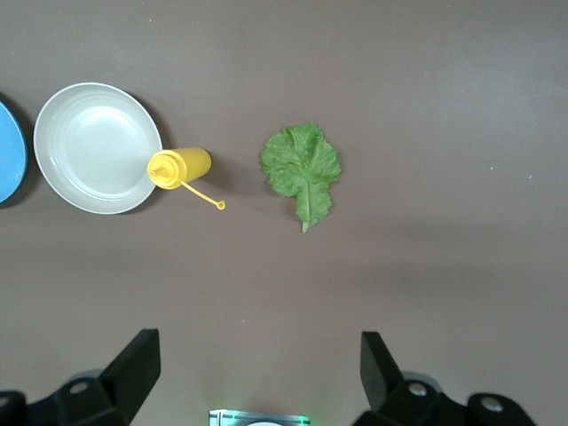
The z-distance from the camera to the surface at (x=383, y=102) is 52.2 centimeters.
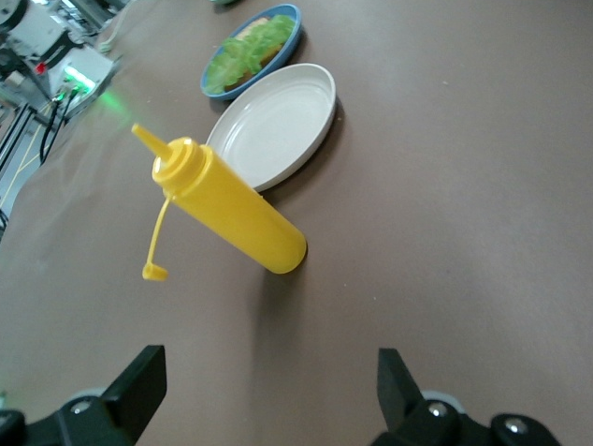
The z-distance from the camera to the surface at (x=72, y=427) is 9.7 centimeters.
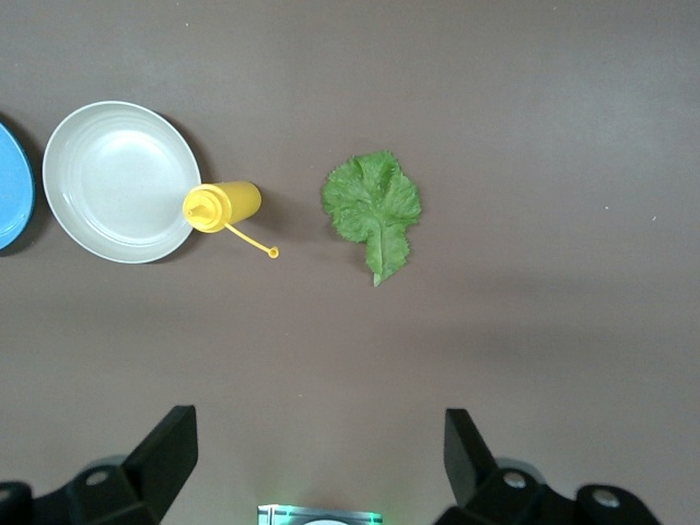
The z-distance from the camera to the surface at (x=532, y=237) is 55.2 centimeters.
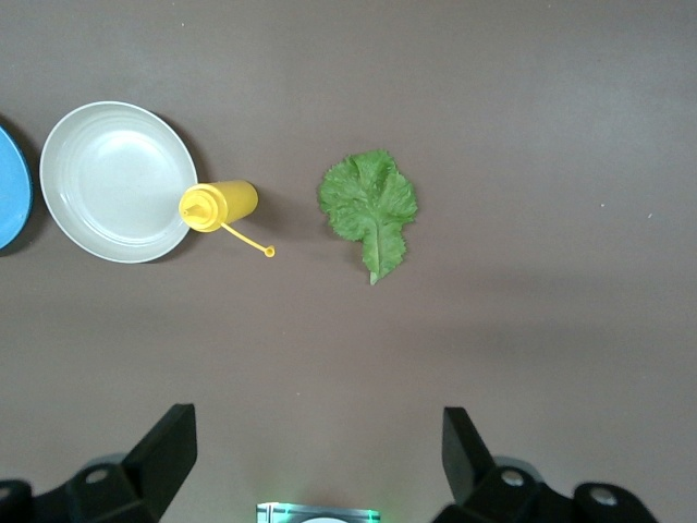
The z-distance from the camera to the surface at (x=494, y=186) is 53.8 centimeters.
